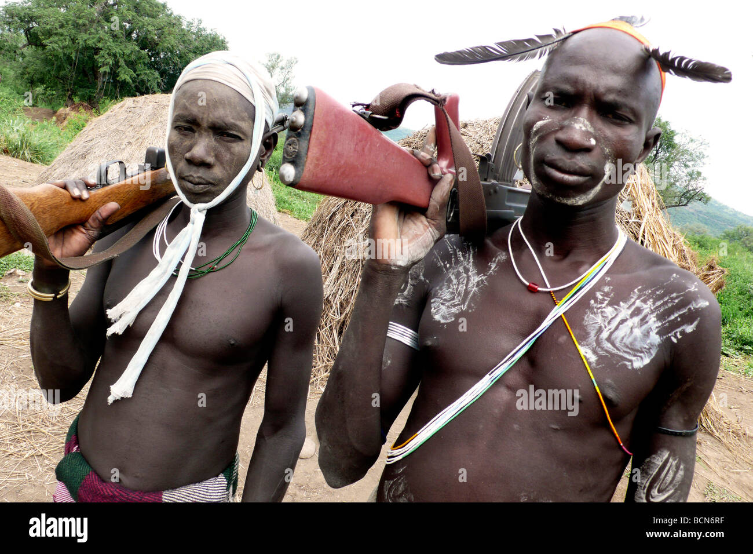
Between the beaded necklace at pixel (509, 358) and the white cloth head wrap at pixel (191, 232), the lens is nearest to the beaded necklace.
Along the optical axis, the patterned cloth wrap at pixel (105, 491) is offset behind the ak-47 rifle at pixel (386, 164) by 32 cm.
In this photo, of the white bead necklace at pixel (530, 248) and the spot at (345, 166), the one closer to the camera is the spot at (345, 166).
